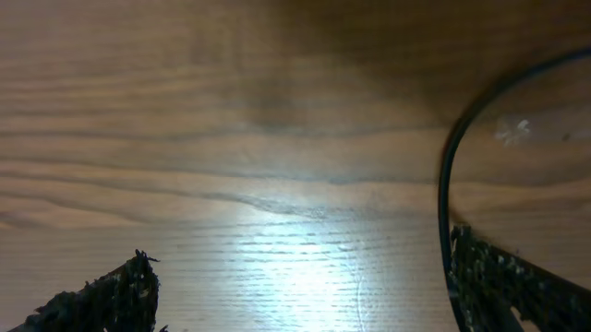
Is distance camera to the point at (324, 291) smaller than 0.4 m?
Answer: Yes
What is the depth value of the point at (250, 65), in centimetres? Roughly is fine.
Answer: 16 cm
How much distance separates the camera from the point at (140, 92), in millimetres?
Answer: 166 mm
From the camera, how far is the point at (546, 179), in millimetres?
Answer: 150 mm
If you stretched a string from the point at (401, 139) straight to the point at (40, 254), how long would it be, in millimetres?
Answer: 245 mm
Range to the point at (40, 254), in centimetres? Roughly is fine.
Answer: 20 cm
